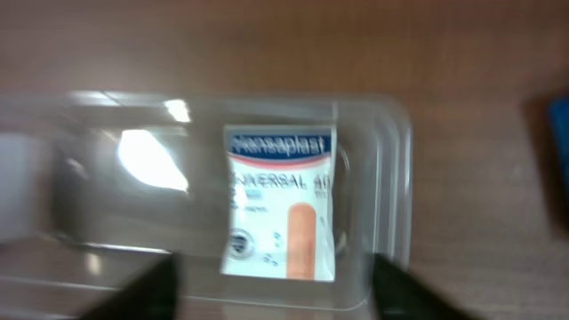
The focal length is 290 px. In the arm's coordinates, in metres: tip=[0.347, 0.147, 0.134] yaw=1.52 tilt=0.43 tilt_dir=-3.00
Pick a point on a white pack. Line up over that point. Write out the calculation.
White pack: at (281, 156)
Going straight down, the gripper lands at: (295, 208)
Error right in the image ≈ -0.010 m
Error up in the image ≈ 0.036 m
Image right, in the arm's axes = (cos(yaw), sin(yaw)) = (cos(1.52), sin(1.52)) = (0.051, 0.999)
Image up, in the arm's axes = (-sin(yaw), cos(yaw)) = (-0.999, 0.051)
Move = error right · image right + error up · image up = -0.010 · (0.051, 0.999) + 0.036 · (-0.999, 0.051) = (-0.036, -0.008) m
Target = tip + move = (0.347, 0.147) + (-0.036, -0.008) = (0.311, 0.139) m
Distance to move = √((-0.036)² + (-0.008)²) = 0.037 m
Already lined up (within 0.02 m)? 0.037 ≥ 0.02, so no
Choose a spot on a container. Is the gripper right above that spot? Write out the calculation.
Container: at (109, 212)
Going straight down, the gripper lands at: (295, 208)
Error right in the image ≈ -0.170 m
Error up in the image ≈ -0.016 m
Image right, in the arm's axes = (cos(yaw), sin(yaw)) = (cos(1.52), sin(1.52)) = (0.051, 0.999)
Image up, in the arm's axes = (-sin(yaw), cos(yaw)) = (-0.999, 0.051)
Move = error right · image right + error up · image up = -0.170 · (0.051, 0.999) + (-0.016) · (-0.999, 0.051) = (0.007, -0.171) m
Target = tip + move = (0.347, 0.147) + (0.007, -0.171) = (0.354, -0.024) m
Distance to move = √(0.007² + (-0.171)²) = 0.171 m
Lined up (within 0.02 m)? 0.171 ≥ 0.02, so no
